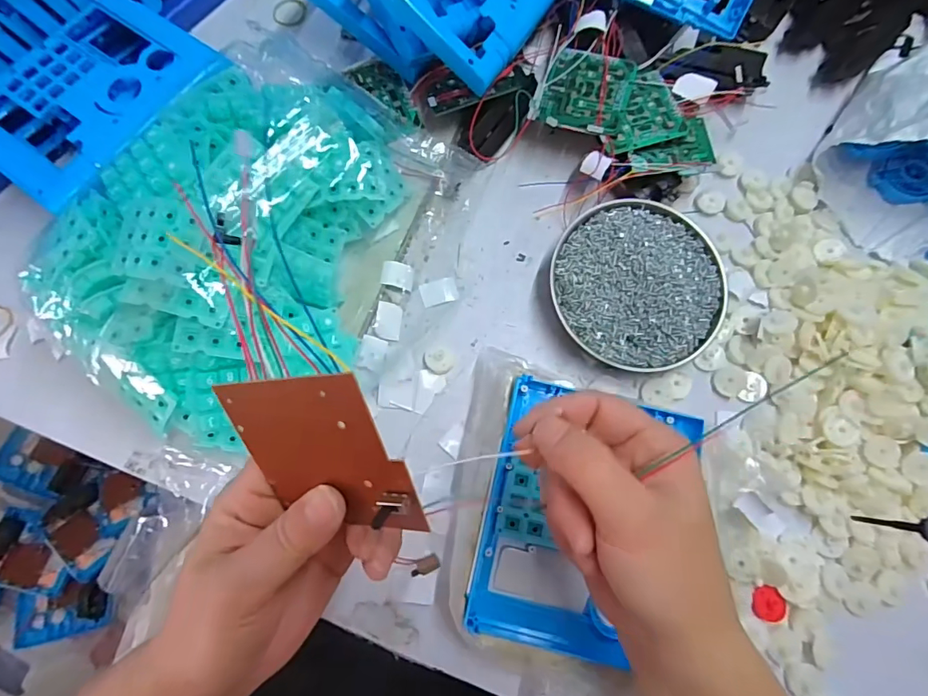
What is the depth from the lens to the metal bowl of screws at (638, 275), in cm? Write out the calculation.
Opposite edges: (550, 286), (727, 286)
Actual size across the view ≈ 14.0 cm
Size in pixels = 727 − 550 = 177 px
Focal length ≈ 480 px
Depth = focal length × actual size / size in pixels = 480 × 14.0 / 177 = 38.0 cm
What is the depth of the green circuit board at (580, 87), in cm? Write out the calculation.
Opposite edges: (545, 79), (625, 105)
Actual size across the view ≈ 6.8 cm
Size in pixels = √((625 − 545)² + (105 − 79)²) = 84 px
Depth = focal length × actual size / size in pixels = 480 × 6.8 / 84 = 38.9 cm
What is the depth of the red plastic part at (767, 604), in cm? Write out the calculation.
Opposite edges: (769, 585), (770, 624)
Actual size across the view ≈ 2.8 cm
Size in pixels = √((770 − 769)² + (624 − 585)²) = 39 px
Depth = focal length × actual size / size in pixels = 480 × 2.8 / 39 = 34.5 cm
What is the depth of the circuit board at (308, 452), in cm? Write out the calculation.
Opposite edges: (214, 387), (428, 530)
Actual size across the view ≈ 10.0 cm
Size in pixels = √((428 − 214)² + (530 − 387)²) = 257 px
Depth = focal length × actual size / size in pixels = 480 × 10.0 / 257 = 18.7 cm
